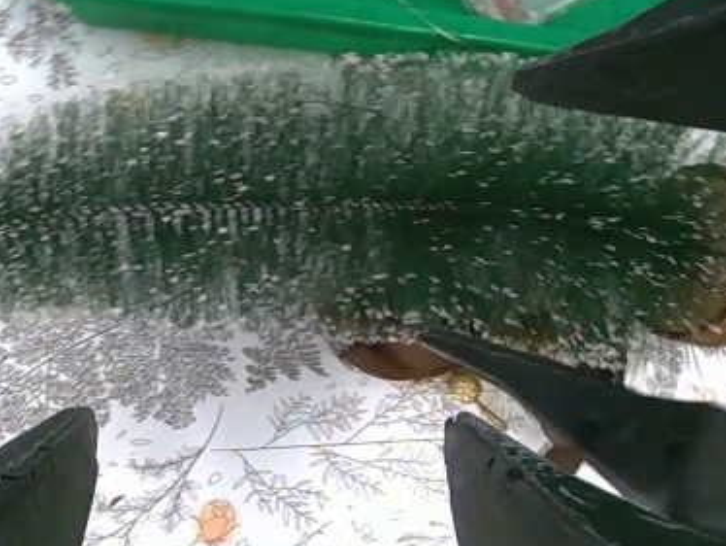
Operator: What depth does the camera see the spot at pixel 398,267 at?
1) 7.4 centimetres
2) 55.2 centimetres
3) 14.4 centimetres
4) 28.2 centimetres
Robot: 4
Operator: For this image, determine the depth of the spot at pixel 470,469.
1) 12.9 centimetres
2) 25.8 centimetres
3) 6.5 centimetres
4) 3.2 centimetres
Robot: 1
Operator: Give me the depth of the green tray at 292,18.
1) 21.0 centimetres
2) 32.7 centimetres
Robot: 2
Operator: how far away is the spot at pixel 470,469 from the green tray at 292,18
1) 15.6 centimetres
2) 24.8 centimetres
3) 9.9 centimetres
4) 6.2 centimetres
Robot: 2
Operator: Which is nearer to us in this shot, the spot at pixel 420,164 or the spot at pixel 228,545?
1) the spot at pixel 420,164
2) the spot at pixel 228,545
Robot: 1
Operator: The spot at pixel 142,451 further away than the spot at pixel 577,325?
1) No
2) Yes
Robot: 2
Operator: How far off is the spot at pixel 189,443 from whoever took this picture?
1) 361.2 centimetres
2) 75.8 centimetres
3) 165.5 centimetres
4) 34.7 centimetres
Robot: 4
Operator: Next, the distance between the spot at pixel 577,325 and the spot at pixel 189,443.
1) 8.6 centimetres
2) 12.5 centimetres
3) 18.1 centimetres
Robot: 3
